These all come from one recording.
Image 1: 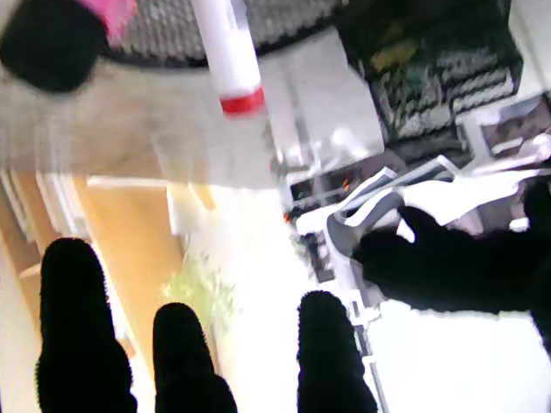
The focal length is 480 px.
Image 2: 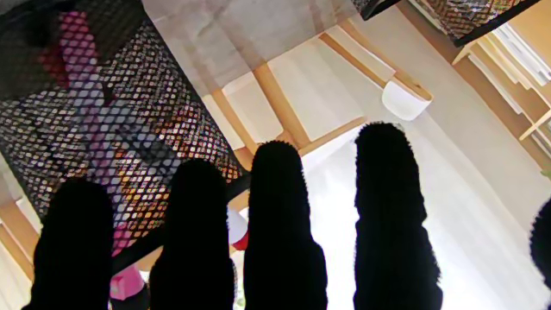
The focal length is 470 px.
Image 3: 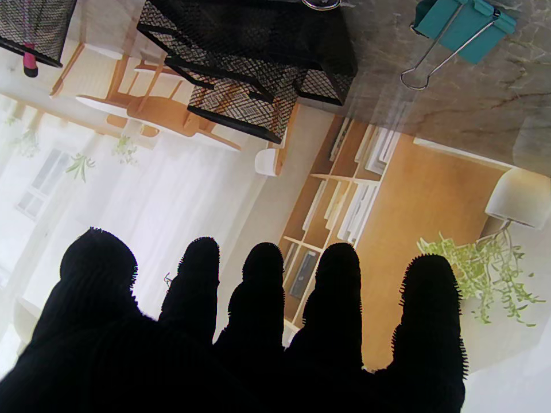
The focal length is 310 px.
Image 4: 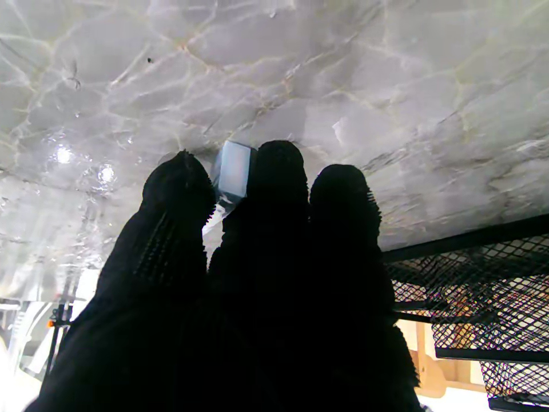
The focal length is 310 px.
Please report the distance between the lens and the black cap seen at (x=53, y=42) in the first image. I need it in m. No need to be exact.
Around 0.08 metres
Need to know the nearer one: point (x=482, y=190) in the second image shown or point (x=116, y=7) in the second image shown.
Point (x=116, y=7) in the second image shown
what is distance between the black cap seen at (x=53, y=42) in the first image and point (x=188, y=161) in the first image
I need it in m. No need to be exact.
Around 0.53 metres
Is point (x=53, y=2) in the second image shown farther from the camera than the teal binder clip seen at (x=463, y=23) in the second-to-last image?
No
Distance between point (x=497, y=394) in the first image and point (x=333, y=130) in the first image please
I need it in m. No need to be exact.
Around 1.95 metres
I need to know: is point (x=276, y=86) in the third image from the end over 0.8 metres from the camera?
No
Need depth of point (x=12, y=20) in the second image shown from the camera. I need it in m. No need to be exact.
Around 0.17 metres
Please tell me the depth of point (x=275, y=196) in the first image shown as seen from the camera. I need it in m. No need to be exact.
Around 0.97 metres
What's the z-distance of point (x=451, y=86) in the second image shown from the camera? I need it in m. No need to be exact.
Around 0.52 metres
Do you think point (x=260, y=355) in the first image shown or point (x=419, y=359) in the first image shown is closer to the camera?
Point (x=260, y=355) in the first image shown
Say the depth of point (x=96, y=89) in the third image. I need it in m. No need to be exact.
Around 0.65 metres
